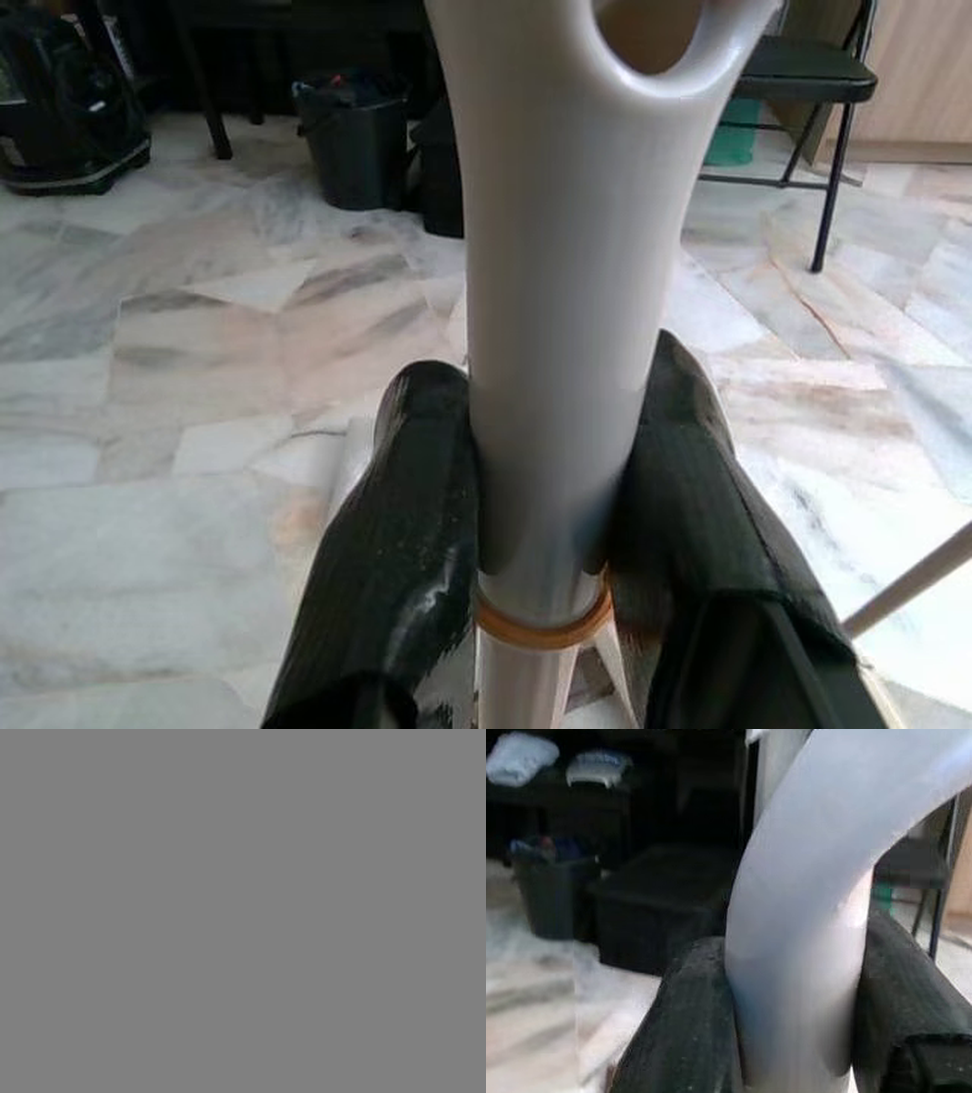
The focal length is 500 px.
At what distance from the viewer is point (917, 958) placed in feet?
0.23

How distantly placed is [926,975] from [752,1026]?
0.085ft

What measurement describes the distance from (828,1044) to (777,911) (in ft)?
0.08

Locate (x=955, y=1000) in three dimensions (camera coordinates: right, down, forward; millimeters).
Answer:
(29, 12, 64)

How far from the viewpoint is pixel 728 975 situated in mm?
74

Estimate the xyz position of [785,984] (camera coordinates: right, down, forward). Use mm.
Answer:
(8, 10, 67)

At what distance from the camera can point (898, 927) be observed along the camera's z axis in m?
0.08

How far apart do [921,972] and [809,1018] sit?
1.7cm

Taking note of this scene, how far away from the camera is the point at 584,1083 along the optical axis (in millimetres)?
989

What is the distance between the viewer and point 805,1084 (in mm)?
80

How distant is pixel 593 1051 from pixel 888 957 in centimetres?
109.3

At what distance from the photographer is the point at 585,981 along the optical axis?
4.302 ft

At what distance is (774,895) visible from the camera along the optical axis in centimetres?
6.5

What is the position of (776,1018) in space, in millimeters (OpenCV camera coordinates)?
(7, 15, 71)

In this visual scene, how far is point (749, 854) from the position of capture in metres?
0.07

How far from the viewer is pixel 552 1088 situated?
972 millimetres
